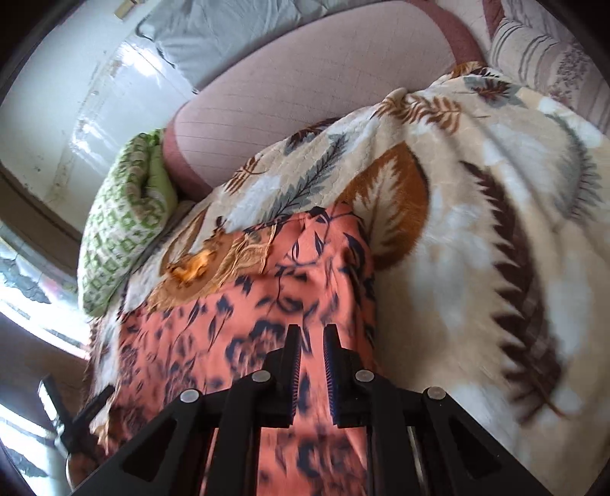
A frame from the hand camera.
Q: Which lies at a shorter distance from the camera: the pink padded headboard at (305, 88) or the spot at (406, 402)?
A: The spot at (406, 402)
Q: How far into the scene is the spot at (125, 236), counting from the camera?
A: 453 millimetres
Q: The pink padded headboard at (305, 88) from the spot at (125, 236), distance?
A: 547 millimetres
